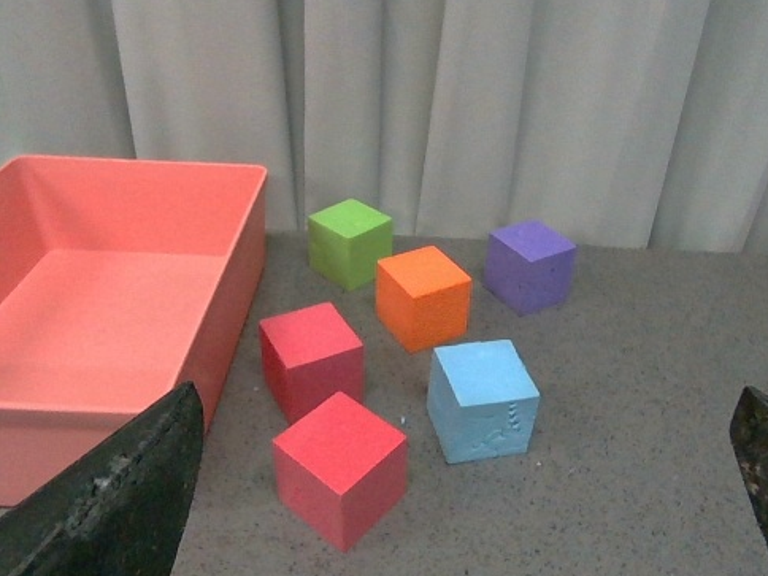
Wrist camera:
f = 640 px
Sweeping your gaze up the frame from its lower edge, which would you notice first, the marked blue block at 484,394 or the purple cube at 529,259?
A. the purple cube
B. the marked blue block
B
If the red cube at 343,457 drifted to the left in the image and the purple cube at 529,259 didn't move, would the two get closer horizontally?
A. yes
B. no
B
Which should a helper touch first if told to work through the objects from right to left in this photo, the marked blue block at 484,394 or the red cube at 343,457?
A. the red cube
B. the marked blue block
B
